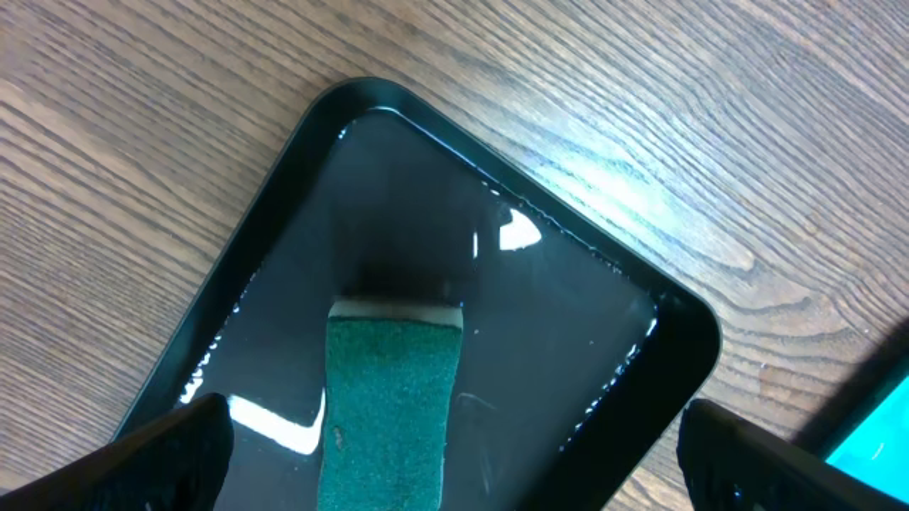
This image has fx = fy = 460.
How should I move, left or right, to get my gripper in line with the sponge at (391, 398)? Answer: That's left.
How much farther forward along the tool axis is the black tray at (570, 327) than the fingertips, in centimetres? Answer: That'd be 11.4 centimetres.
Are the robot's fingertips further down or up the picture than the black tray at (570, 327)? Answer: In the picture, the robot's fingertips appear further down.
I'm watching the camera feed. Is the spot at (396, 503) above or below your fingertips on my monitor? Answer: The spot at (396, 503) appears below the fingertips in the picture.
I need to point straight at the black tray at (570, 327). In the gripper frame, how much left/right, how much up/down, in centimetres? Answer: It's 5.5 centimetres right and 5.6 centimetres down.
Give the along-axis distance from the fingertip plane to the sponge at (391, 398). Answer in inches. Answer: Something like 2.9 inches.
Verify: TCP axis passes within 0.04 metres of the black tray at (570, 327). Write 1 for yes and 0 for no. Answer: 0
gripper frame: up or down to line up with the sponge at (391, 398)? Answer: The gripper should go down.
